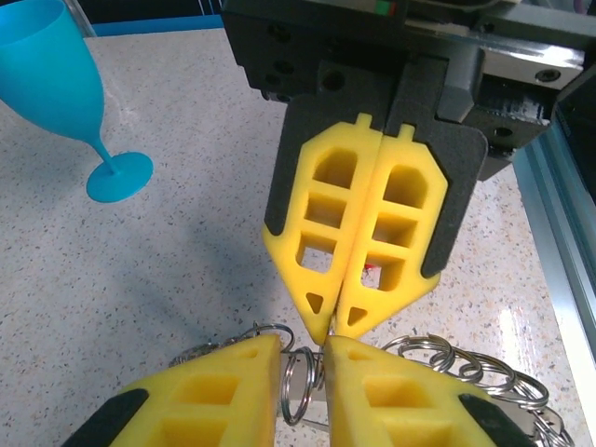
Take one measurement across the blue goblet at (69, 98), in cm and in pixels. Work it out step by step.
True span: about 6.5 cm
Opposite edges: (30, 120), (101, 81)
Apparent span = sqrt((101 - 30)^2 + (120 - 81)^2) = 81 px
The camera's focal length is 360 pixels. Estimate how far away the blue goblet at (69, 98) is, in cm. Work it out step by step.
Depth = focal length * true span / apparent span = 360 * 6.5 / 81 = 28.9 cm
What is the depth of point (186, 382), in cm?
6.8
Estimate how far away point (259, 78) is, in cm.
12.3
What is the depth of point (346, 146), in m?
0.094
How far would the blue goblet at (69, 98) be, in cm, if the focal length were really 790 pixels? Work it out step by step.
Depth = focal length * true span / apparent span = 790 * 6.5 / 81 = 63.4 cm
